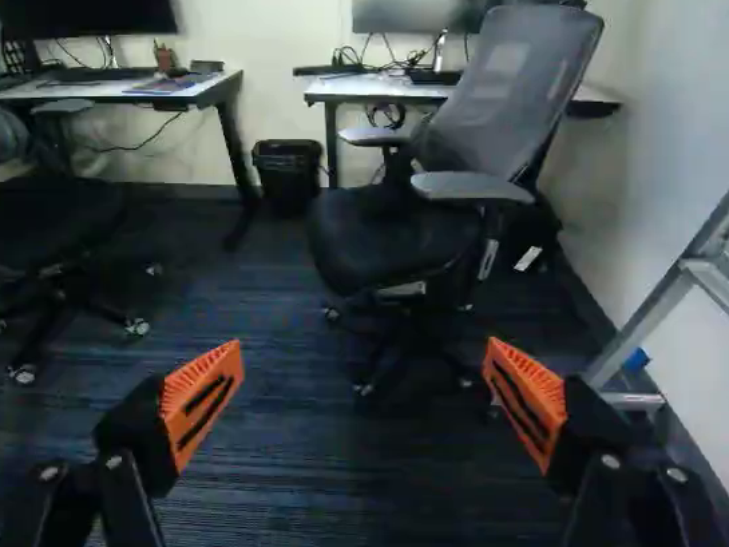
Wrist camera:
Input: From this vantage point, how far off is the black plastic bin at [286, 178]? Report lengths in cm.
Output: 179.2 centimetres from the camera.
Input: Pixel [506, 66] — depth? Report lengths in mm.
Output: I'd say 761 millimetres.
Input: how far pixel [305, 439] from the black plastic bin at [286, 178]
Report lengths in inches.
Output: Roughly 53.1 inches in a straight line.
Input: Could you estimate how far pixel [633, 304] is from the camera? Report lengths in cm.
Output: Around 117.2 centimetres.
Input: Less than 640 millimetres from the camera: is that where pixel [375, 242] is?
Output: Nope.
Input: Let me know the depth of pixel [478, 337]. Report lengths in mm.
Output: I'd say 1296 millimetres.
